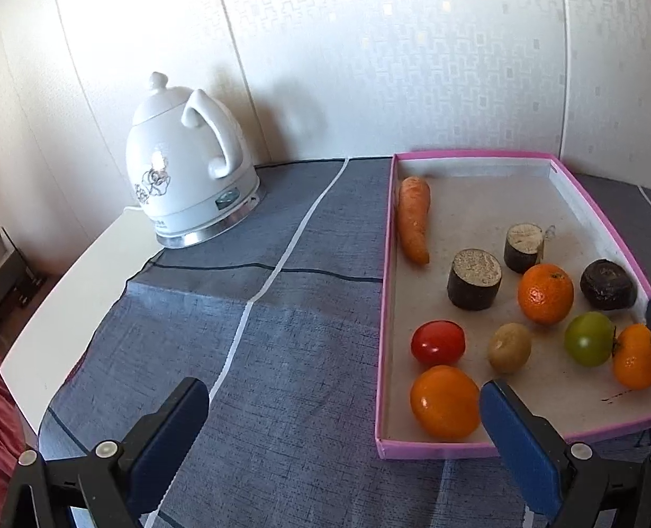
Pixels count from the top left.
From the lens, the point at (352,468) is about 14.0 centimetres away.
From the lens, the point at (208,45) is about 34.8 centimetres away.
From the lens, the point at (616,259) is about 17.6 centimetres away.
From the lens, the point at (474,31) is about 24.8 centimetres away.
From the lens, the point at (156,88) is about 29.1 centimetres away.
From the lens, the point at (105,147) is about 53.9 centimetres away.
